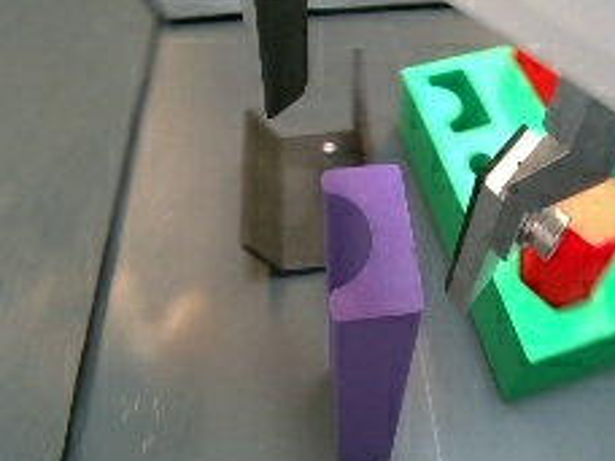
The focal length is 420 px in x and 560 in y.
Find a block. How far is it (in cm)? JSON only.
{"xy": [373, 273], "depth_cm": 16.5}
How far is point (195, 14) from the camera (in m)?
0.509
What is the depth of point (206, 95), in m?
0.449
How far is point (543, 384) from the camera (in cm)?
28.9
